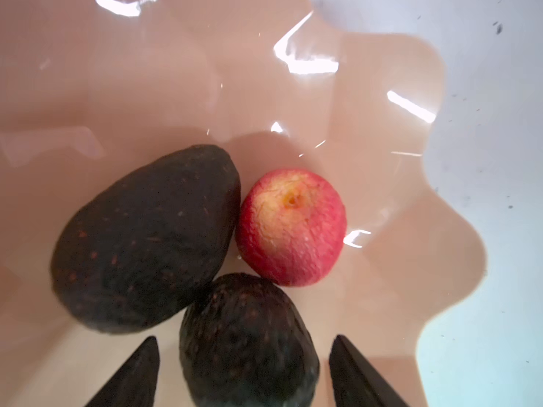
Q: Would the left arm have the shorter reach to the dark avocado @ (141,247), if arms stood at the photo's left and right edges?
A: yes
Q: If the image were flipped only top to bottom, which side of the dark avocado @ (141,247) would the apple @ (290,231) be on, left or right?
A: right
